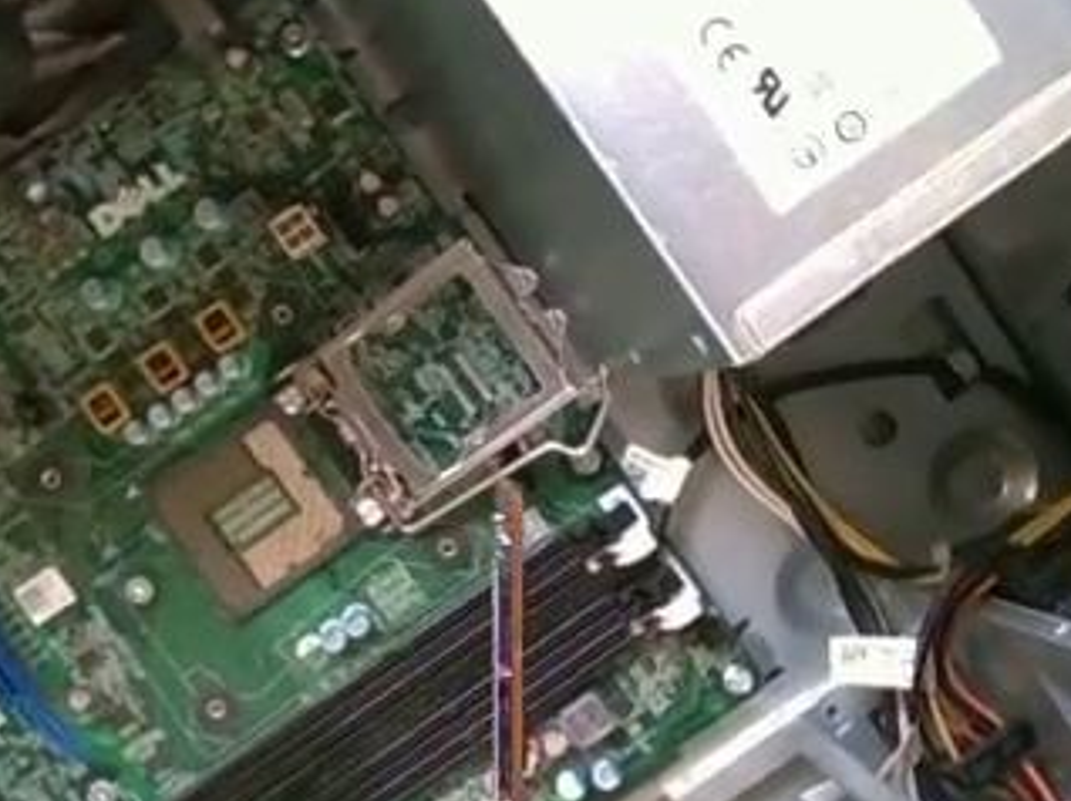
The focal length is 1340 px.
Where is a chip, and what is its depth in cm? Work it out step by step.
Location: (247, 506)
Endpoints: (210, 451), (297, 579)
Span in pixels = √((297 − 210)² + (579 − 451)²) = 155 px
Real span ≈ 4.1 cm
Distance from the camera = focal length × real span / span in pixels = 1340 × 4.1 / 155 = 35.4 cm
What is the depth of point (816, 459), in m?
0.362
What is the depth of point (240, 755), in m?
0.353
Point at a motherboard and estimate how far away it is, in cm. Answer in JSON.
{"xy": [45, 550], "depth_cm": 35.3}
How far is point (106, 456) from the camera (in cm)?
35.1
